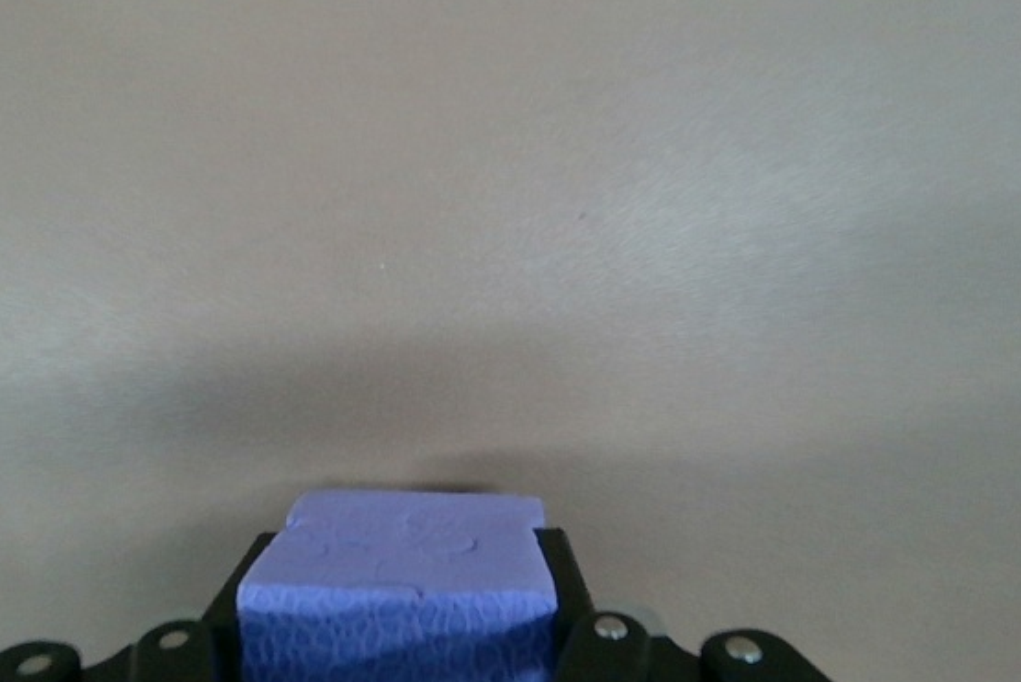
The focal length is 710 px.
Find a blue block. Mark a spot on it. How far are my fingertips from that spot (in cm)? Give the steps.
Where the fingertips would meet: pixel (413, 559), depth ≈ 16.4 cm
Blue block: pixel (395, 611), depth ≈ 12.1 cm
Ahead = object depth - fingertip depth = 12.1 - 16.4 = -4.3 cm
Right of the fingertips ≈ 0.0 cm
Down from the fingertips ≈ -0.7 cm
Total distance = sqrt(ahead^2 + right^2 + down^2) = sqrt((-4.3)^2 + 0.0^2 + (-0.7)^2) = 4.4 cm
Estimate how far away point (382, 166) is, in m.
0.210
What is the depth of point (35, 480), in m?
0.216
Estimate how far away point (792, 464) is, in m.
0.204
